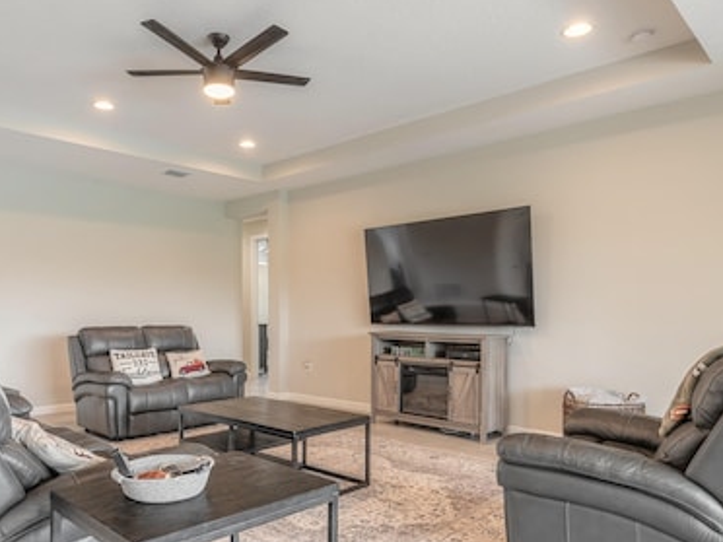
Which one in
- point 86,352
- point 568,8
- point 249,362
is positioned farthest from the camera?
point 249,362

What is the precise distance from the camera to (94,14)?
3.15 metres

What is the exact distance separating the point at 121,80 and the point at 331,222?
2.99 m

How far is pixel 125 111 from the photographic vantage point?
4662 millimetres

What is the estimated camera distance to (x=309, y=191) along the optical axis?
679 centimetres

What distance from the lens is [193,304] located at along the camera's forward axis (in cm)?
724

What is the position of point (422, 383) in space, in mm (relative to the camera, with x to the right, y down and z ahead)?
(546, 1065, 5308)

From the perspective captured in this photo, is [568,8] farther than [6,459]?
Yes

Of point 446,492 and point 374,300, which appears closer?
point 446,492

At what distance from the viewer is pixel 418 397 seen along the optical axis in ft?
17.3

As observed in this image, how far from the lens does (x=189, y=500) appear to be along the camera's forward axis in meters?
1.48

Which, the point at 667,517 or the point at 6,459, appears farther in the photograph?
the point at 667,517

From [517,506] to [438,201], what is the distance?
371 cm

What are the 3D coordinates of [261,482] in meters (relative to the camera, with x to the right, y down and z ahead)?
(-0.31, 0.65, 1.67)

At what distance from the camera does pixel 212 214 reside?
756cm

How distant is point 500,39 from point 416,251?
2299mm

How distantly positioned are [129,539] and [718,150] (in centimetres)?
449

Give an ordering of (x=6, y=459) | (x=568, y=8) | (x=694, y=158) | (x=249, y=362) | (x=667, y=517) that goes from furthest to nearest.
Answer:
1. (x=249, y=362)
2. (x=694, y=158)
3. (x=568, y=8)
4. (x=667, y=517)
5. (x=6, y=459)

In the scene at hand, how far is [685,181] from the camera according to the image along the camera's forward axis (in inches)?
173

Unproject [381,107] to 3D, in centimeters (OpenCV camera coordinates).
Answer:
(14, -133, 483)

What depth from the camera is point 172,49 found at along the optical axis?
362 cm

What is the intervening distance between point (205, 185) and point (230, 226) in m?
1.16

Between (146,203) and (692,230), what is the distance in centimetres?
562
